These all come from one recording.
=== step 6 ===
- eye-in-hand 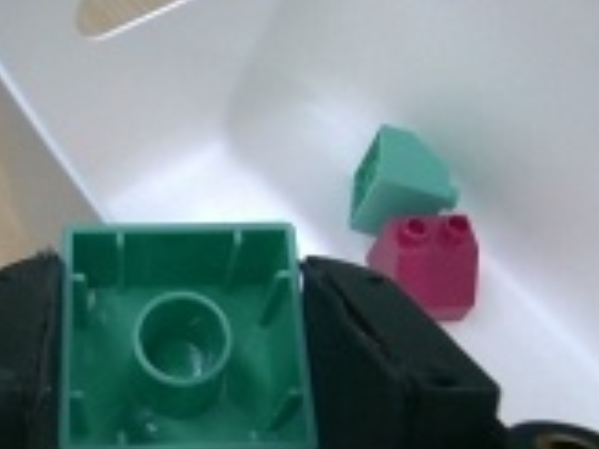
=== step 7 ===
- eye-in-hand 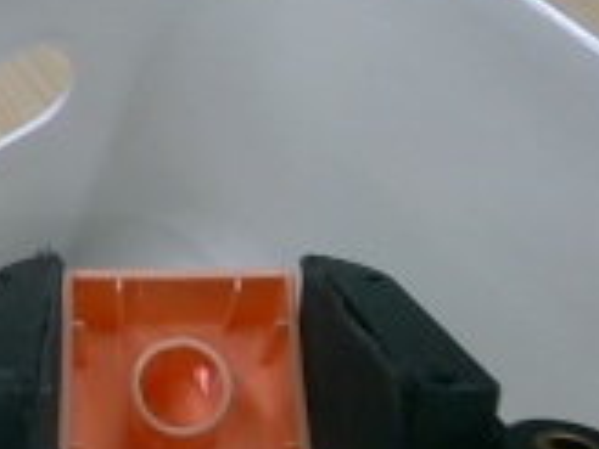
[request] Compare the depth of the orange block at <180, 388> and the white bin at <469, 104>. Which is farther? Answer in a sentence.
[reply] Out of the orange block at <180, 388> and the white bin at <469, 104>, the one further from the camera is the white bin.
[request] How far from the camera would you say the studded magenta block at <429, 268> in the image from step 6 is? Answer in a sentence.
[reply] The studded magenta block at <429, 268> in the image from step 6 appears at a camera distance of 31.0 cm.
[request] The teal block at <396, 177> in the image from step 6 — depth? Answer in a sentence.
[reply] Looking through the camera, the teal block at <396, 177> in the image from step 6 is about 32.3 cm away.
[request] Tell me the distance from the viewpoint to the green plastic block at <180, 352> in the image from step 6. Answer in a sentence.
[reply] Seen from the camera, the green plastic block at <180, 352> in the image from step 6 lies at a depth of 10.7 cm.
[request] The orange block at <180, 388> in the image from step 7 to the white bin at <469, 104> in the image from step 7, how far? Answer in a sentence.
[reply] Measured in 3D, the distance from the orange block at <180, 388> in the image from step 7 to the white bin at <469, 104> in the image from step 7 is 8.6 cm.
